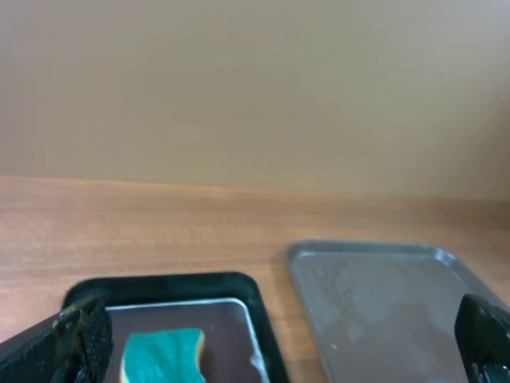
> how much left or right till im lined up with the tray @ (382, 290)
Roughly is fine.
The horizontal offset in the image from the tool tip to the tray @ (382, 290) is 135 mm to the right.
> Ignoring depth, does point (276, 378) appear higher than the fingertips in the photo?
No.
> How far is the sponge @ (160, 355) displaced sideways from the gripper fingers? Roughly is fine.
The left/right gap between the gripper fingers and the sponge @ (160, 355) measures 104 mm to the left.
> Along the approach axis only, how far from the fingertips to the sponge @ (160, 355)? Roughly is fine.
Along where the gripper points, the separation between its tips and the sponge @ (160, 355) is 131 mm.
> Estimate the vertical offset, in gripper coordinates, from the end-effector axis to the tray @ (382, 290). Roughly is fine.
For the arm to point straight at the tray @ (382, 290), its up/down shift in gripper coordinates is 261 mm down.
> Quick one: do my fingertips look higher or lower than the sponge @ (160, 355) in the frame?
The fingertips are higher in the frame.
